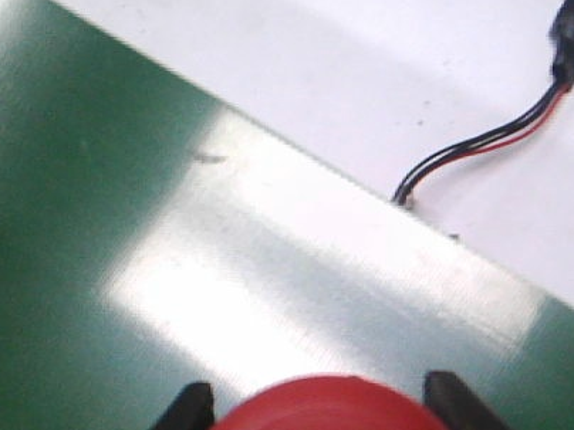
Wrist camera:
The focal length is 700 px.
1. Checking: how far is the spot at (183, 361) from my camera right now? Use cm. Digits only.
17.4
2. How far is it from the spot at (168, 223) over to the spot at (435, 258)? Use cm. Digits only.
7.0
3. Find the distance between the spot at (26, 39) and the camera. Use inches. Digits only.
8.3
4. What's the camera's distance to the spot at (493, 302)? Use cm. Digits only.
16.8
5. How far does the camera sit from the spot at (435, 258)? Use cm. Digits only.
17.3
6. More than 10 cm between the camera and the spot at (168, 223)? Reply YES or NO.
YES
